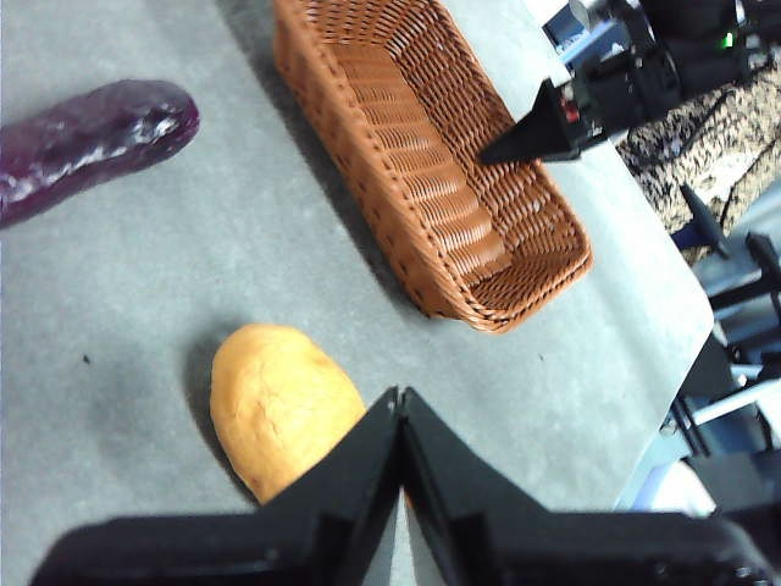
In this shot, which object is farther from the gripper's fingertips, the potato or the basket located at (427,160)? Return JSON.
Answer: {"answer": "basket"}
What horizontal direction, left or right, takes the eggplant to the basket located at (427,160) in this picture? Return JSON.
Answer: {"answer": "right"}
Destination is the eggplant. Moving the basket located at (427,160) there: closer to the camera or farther from the camera? Return JSON.
Answer: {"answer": "closer"}
Approaching the eggplant: gripper down or up in the image? Return JSON.
Answer: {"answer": "up"}
